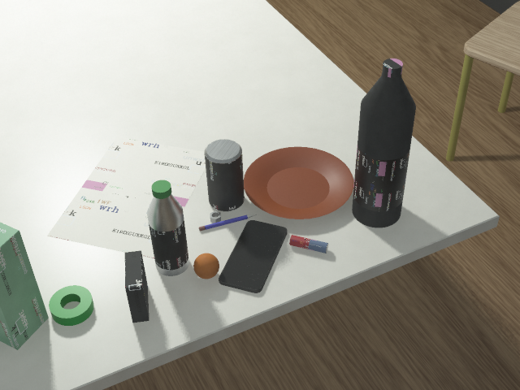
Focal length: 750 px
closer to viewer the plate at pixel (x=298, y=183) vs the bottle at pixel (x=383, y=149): The bottle
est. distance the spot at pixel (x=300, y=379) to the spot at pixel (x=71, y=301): 94 cm
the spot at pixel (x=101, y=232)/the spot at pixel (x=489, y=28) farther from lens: The spot at pixel (x=489, y=28)
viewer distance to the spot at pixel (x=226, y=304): 120 cm
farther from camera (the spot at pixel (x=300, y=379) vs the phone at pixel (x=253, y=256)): The spot at pixel (x=300, y=379)
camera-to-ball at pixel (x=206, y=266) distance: 122 cm
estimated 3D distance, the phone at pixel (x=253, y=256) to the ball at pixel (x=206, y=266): 9 cm
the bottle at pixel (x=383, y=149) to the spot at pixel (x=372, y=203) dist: 12 cm
